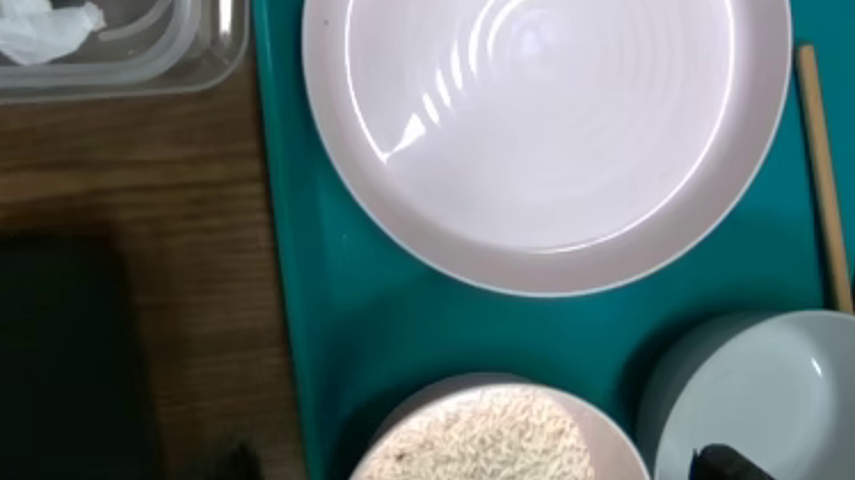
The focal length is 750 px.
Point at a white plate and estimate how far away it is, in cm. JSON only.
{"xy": [549, 8], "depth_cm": 28.6}
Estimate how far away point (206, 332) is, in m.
0.284
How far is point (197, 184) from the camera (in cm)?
27.6
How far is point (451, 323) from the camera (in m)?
0.300
